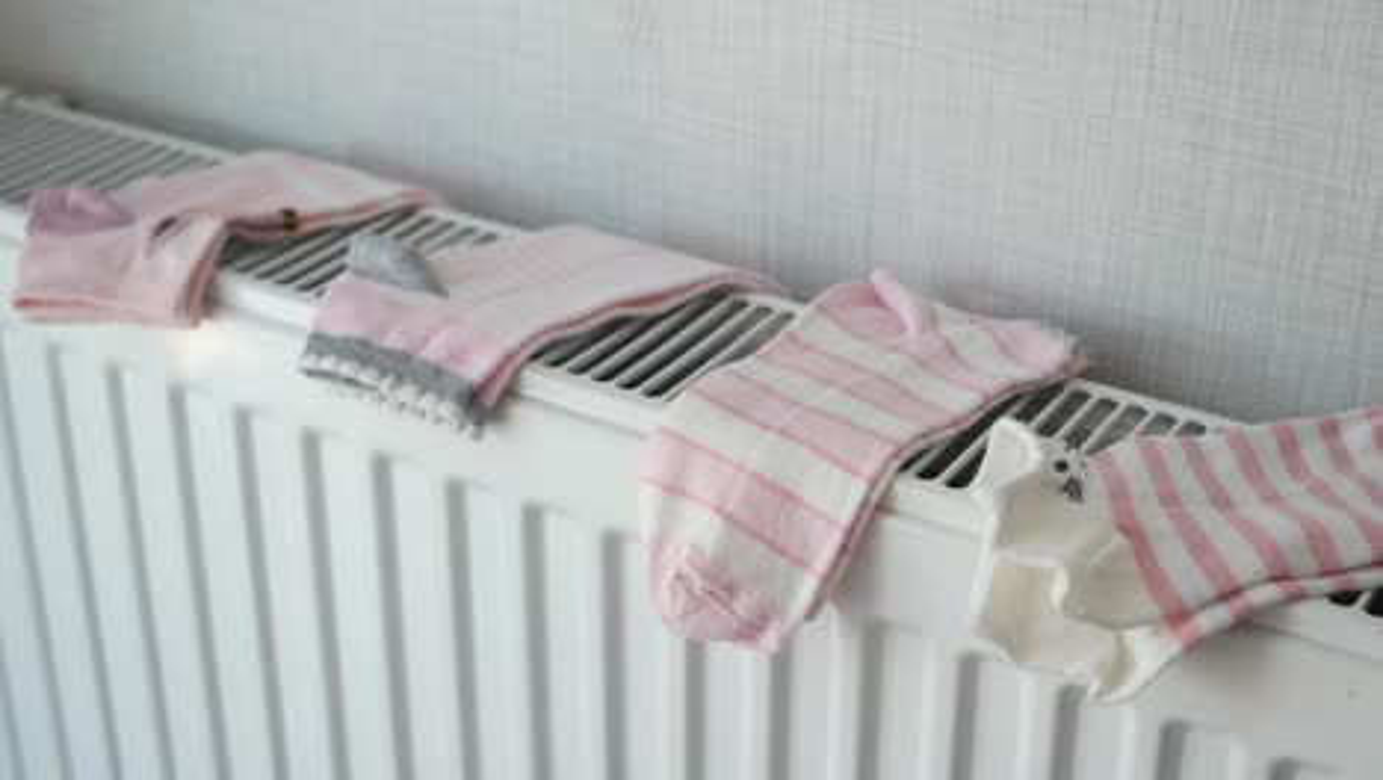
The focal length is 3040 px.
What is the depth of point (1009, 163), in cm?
87.2
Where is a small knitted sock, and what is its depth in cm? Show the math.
Location: (489, 311)
Edge pixels: (305, 353), (772, 282)
Size in pixels = sqrt((772 - 305)**2 + (353 - 282)**2) = 472 px
Actual size ~ 13.6 cm
Depth = focal length * actual size / size in pixels = 3040 * 13.6 / 472 = 87.6 cm
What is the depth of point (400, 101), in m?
1.001
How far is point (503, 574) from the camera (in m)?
0.885
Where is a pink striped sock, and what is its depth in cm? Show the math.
Location: (814, 450)
Edge pixels: (654, 586), (967, 314)
Size in pixels = sqrt((967 - 654)**2 + (586 - 314)**2) = 415 px
Actual size ~ 10.9 cm
Depth = focal length * actual size / size in pixels = 3040 * 10.9 / 415 = 79.8 cm
